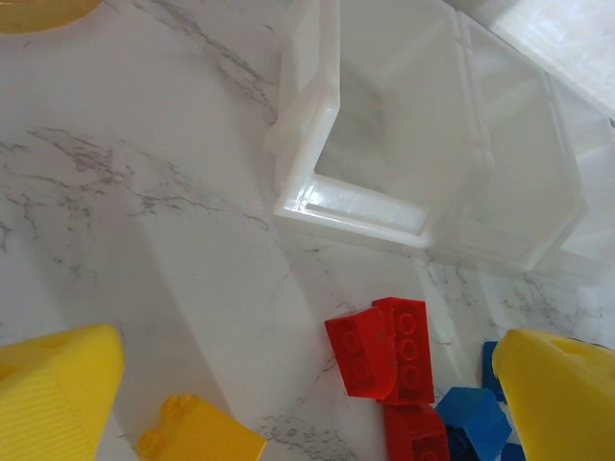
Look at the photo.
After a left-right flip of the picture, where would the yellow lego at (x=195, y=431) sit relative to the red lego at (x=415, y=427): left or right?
right

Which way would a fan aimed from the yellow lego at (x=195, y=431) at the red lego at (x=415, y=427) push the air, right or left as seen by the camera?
right

